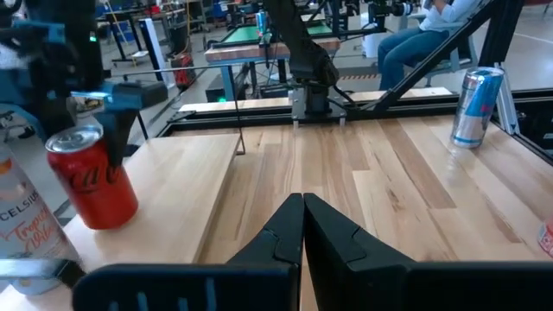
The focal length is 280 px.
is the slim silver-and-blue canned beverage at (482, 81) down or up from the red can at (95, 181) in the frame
up

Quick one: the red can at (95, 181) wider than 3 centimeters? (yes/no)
yes

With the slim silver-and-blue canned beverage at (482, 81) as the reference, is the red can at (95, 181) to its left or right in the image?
left

